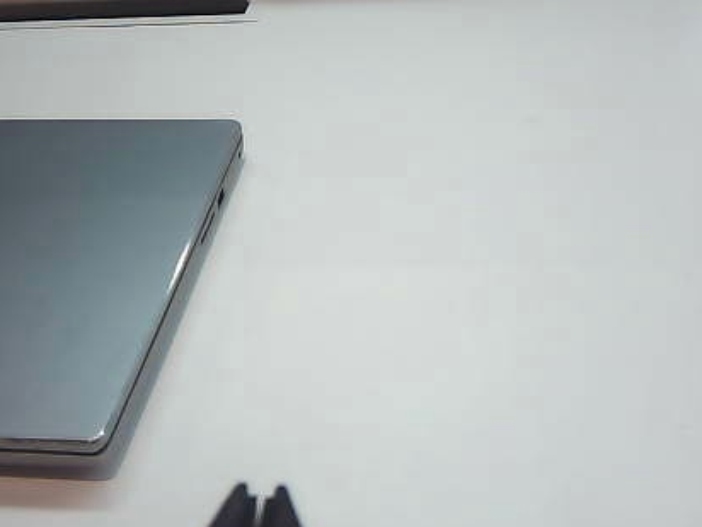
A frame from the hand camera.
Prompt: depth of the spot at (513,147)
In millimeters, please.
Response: around 434 mm

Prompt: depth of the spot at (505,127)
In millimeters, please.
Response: around 452 mm

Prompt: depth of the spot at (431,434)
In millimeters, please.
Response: around 278 mm

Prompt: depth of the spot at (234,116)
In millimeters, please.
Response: around 484 mm

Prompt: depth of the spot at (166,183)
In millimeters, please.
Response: around 383 mm

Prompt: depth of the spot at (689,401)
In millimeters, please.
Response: around 284 mm

